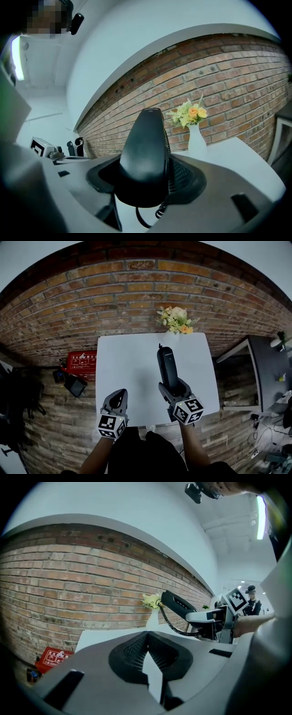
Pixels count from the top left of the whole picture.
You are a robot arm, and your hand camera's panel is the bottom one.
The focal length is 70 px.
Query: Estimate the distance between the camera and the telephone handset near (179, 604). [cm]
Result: 22.6 centimeters
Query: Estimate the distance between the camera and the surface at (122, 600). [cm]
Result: 45.4 centimeters
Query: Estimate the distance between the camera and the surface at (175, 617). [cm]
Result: 80.3 centimeters
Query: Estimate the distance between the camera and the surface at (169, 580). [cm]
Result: 66.6 centimeters
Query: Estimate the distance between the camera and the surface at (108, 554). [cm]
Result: 36.2 centimeters
